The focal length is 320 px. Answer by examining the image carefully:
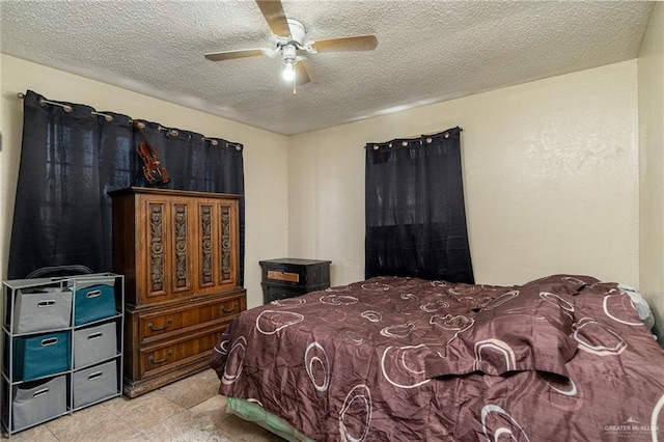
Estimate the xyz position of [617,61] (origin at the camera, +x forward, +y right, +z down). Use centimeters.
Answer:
(240, 213, -119)

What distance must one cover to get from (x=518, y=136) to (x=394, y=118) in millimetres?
1246

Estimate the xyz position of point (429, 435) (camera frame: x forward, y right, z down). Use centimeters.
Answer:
(123, 37, 82)

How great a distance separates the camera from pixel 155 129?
2.93 m

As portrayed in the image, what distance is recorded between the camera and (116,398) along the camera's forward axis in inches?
94.2

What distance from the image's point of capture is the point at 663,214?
1710 millimetres

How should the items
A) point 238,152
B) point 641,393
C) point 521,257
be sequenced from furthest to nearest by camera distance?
point 238,152 > point 521,257 > point 641,393

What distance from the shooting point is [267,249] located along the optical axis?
413 cm

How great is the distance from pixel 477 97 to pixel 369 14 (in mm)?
1662

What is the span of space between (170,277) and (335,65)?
215 centimetres

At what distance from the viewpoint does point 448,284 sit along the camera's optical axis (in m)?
2.88

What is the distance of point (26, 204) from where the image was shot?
223cm

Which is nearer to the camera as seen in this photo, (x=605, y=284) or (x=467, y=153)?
(x=605, y=284)

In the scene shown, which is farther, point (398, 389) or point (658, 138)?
point (658, 138)

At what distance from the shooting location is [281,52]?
2.07 m

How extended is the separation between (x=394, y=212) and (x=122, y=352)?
269 cm

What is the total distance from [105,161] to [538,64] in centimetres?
352

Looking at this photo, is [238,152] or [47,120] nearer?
[47,120]

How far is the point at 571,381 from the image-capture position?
111cm

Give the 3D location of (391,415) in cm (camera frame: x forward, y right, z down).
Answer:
(133, 25, 80)

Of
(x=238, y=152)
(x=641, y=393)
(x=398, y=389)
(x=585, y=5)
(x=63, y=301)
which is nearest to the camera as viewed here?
(x=641, y=393)

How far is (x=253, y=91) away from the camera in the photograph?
2.90 m

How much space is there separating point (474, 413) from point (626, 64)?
9.08 ft
